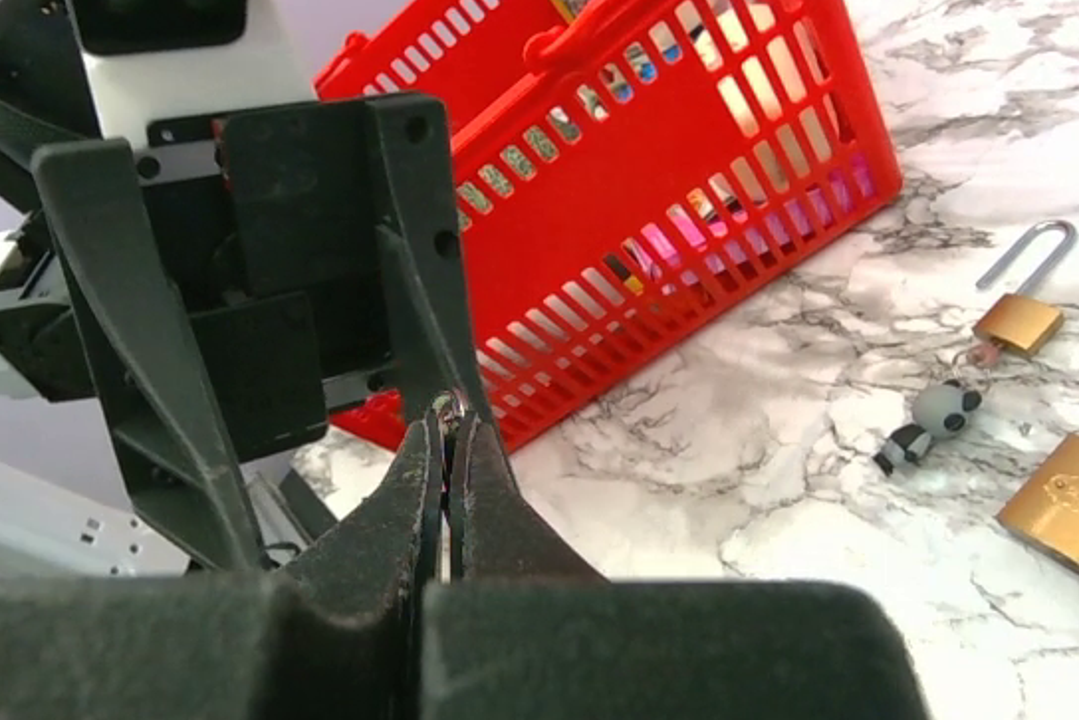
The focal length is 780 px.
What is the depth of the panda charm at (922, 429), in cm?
37.3
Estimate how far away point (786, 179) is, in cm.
46.4
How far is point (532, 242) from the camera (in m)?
0.457
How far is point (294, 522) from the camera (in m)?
0.762
